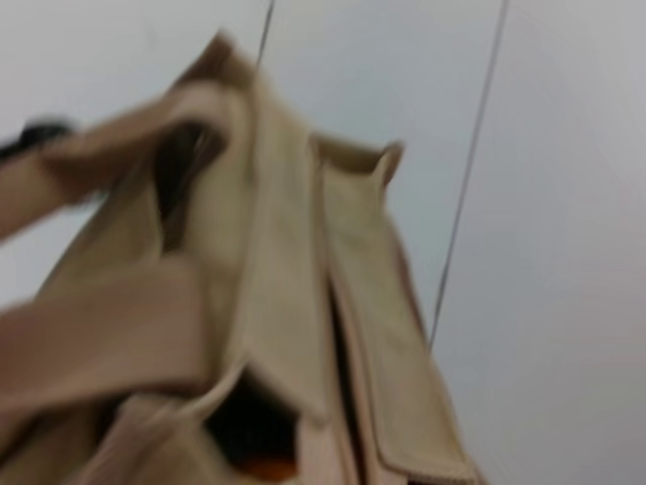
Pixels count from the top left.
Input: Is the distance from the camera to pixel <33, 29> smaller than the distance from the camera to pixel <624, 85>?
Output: No
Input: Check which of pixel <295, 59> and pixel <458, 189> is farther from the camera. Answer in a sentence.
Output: Of pixel <295, 59> and pixel <458, 189>, the camera is farther from pixel <295, 59>.
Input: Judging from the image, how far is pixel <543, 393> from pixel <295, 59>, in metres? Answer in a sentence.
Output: The distance from pixel <543, 393> to pixel <295, 59> is 0.526m.
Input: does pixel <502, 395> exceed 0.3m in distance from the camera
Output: Yes
